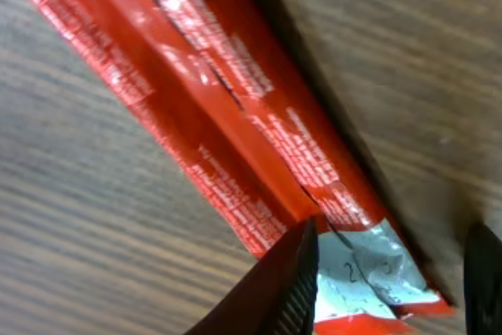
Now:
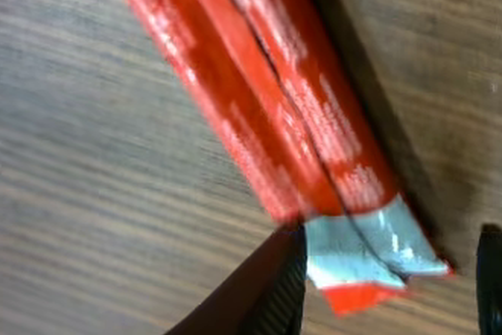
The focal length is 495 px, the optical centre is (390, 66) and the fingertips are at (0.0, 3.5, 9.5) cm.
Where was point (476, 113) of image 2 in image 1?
[426, 163]
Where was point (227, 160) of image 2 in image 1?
[169, 193]
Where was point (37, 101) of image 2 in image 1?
out of view
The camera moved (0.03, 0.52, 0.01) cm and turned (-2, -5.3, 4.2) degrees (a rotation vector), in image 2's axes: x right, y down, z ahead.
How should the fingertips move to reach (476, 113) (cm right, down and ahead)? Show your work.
In image 1: (426, 163)
Lens distortion: small
With the camera's turn undone = (426, 163) rotated by (2, 5.3, -4.2) degrees = (479, 142)
Parallax in y = 142 - 113 = 29 px
Pixels from centre = 142 - 66 = 76 px
Depth = (focal length * move down - pixels from centre * move ahead) / parallax = (495 * 0.52 - 76 * 0.01) / 29 = (257.4 - 0.76) / 29 = 256.64 / 29 = 8.8 cm
Right of the camera = (x - centre x) * depth / focal length = (476 - 390) * 8.8 / 495 = 1.5 cm
Down from the camera = (y - centre y) * depth / focal length = (113 - 66) * 8.8 / 495 = 0.8 cm
From the fingertips = (right, down, depth) - fingertips = (1.5, 0.8, 8.8) - (0.0, 3.5, 9.5) = (1.5, -2.7, -0.7) cm
Between the fingers? no
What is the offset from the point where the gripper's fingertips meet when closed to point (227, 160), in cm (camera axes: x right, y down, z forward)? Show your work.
In image 1: (169, 193)
Lens distortion: small
With the camera's turn undone = (169, 193) rotated by (2, 5.3, -4.2) degrees = (232, 184)
Parallax in y = 184 - 160 = 24 px
Pixels from centre = 184 - 66 = 118 px
Depth = (focal length * move down - pixels from centre * move ahead) / parallax = (495 * 0.52 - 118 * 0.01) / 24 = (257.4 - 1.18) / 24 = 256.22 / 24 = 10.7 cm
Right of the camera = (x - centre x) * depth / focal length = (227 - 390) * 10.7 / 495 = -3.5 cm
Down from the camera = (y - centre y) * depth / focal length = (160 - 66) * 10.7 / 495 = 2.0 cm
From the fingertips = (right, down, depth) - fingertips = (-3.5, 2.0, 10.7) - (0.0, 3.5, 9.5) = (-3.5, -1.5, 1.2) cm
Between the fingers? no
